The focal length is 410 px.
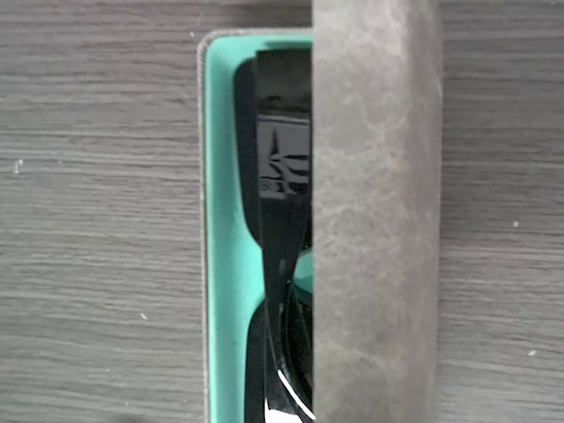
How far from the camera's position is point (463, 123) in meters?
0.14

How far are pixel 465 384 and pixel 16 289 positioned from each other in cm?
18.7

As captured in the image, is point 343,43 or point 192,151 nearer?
point 343,43

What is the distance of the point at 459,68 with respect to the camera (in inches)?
5.49

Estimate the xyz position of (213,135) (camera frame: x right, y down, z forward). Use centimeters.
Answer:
(-2.2, -2.4, 15.2)

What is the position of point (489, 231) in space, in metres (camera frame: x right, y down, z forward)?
(0.076, 0.007, 0.138)

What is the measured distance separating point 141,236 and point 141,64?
0.205 feet

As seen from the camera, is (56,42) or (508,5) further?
(56,42)

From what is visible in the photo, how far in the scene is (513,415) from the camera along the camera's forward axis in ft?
0.45

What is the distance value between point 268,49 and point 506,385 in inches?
5.45

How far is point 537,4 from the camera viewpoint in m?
0.13

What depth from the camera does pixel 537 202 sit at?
5.20 inches

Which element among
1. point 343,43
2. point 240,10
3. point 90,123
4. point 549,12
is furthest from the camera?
point 90,123

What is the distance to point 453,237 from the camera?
0.14 m

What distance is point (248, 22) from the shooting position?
0.535 ft

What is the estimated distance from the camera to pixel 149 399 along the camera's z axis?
0.604 feet

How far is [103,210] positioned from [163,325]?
49 mm
